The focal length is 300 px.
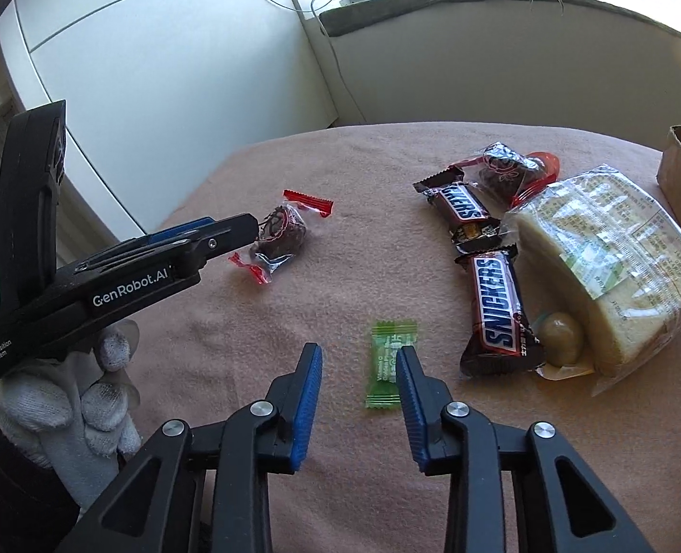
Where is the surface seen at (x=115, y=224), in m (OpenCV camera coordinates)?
(-0.323, -0.075, 0.327)

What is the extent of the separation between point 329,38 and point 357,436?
806mm

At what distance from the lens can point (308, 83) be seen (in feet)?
2.08

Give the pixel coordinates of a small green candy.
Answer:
(389, 364)

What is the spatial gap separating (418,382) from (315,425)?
7.5 cm

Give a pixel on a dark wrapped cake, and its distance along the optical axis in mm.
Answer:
(502, 167), 174 mm

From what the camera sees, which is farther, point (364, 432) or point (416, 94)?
point (416, 94)

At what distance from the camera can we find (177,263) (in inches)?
4.07

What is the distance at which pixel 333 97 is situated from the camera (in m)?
0.71

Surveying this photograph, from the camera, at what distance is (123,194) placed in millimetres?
334

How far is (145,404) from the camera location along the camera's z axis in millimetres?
179

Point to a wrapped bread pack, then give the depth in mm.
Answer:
(607, 259), 97 mm

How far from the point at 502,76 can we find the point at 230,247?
671mm

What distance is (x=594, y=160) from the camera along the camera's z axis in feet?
0.59

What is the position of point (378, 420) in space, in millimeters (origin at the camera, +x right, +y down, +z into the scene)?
(18, 69, 129)

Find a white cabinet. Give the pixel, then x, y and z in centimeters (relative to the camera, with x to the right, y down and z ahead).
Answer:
(161, 82), at (-29.3, -31.2, 33.3)

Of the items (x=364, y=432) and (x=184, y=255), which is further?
(x=364, y=432)

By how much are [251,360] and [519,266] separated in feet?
0.57

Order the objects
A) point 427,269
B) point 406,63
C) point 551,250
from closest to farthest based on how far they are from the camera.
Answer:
point 551,250, point 427,269, point 406,63

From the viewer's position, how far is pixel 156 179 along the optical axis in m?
0.38

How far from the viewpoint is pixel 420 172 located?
0.24 m

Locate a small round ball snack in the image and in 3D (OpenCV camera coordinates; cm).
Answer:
[559,342], at (10.2, 3.1, 10.7)
